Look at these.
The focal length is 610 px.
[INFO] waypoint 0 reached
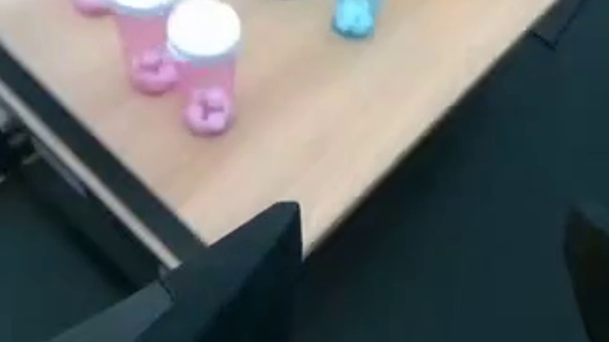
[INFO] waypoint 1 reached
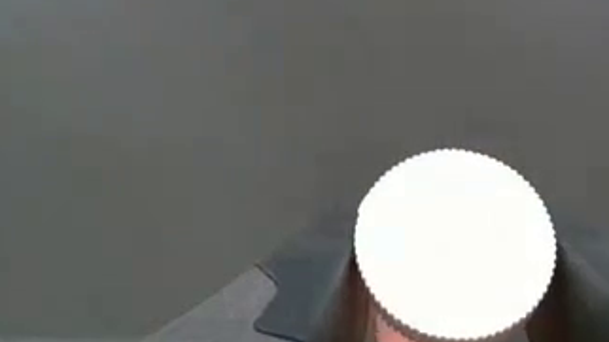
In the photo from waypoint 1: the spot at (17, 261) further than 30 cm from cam no
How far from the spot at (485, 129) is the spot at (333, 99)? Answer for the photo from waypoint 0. 22.6 cm
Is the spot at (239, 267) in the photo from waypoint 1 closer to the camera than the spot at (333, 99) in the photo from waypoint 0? yes
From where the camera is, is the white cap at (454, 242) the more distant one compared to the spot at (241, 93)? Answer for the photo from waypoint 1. no
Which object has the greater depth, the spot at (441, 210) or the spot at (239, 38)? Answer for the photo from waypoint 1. the spot at (239, 38)
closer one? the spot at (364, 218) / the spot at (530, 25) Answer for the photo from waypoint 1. the spot at (364, 218)
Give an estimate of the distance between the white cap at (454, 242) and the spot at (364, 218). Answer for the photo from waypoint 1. 1.4 cm
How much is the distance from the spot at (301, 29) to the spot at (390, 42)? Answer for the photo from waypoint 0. 4.5 cm
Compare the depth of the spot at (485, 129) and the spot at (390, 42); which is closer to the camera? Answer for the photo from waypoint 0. the spot at (390, 42)
